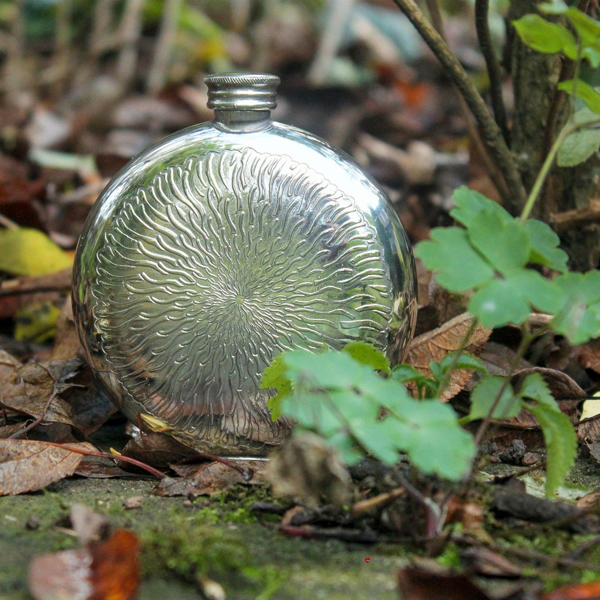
At full length, the green leaf at (361, 408) measures close to 5.5 cm.
The estimated width of the round flask at (234, 269) is 11.1 cm.
The green plant stem at (505, 382) has a width of 0.2 cm.
